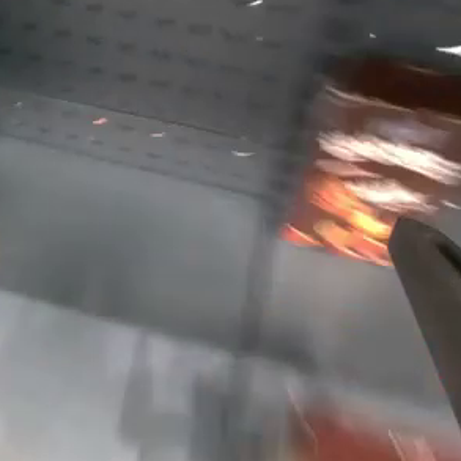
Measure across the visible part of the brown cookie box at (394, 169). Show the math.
True span ≈ 16.8 cm
Edge pixels: (371, 262), (420, 68)
Span in pixels = √((420 - 371)² + (262 - 68)²) = 200 px
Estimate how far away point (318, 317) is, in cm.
43.1
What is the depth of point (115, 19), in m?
0.37
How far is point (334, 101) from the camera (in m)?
0.36
